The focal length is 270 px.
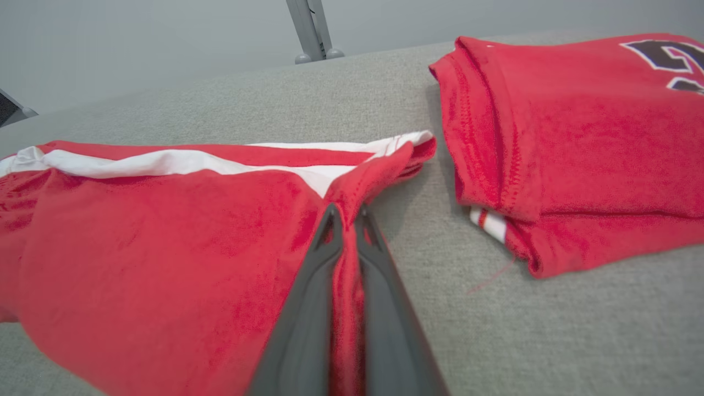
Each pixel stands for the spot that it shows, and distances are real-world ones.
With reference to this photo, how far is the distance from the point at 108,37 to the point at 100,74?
14.1cm

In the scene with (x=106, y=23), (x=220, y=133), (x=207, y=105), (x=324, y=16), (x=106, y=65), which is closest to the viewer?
(x=220, y=133)

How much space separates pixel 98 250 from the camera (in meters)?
0.156

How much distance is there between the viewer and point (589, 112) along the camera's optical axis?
0.139 meters

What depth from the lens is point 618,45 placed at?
0.608 ft

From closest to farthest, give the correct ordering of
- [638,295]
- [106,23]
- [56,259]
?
[638,295] → [56,259] → [106,23]

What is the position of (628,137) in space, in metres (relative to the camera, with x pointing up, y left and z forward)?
(0.029, -0.142, 0.131)

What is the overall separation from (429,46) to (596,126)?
0.205 metres

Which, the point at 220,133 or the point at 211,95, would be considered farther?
the point at 211,95

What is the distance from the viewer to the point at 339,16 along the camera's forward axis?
1.702ft

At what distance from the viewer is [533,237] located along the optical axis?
120mm

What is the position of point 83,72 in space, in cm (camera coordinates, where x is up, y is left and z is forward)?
(32.8, 71.4, 68.7)

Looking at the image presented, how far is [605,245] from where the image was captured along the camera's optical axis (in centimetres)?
11.8

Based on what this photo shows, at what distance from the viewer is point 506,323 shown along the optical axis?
11.5 centimetres

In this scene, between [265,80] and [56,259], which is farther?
[265,80]

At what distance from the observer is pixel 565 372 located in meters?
0.102

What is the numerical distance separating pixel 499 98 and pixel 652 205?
0.283 ft

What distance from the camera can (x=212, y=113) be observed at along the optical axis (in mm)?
264

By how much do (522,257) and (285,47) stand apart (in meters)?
0.612

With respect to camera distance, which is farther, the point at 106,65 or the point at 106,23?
the point at 106,65

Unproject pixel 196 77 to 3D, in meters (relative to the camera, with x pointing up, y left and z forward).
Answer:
(0.292, 0.382, 0.659)

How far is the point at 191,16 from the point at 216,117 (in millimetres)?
461

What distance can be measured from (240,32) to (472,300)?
2.148 ft
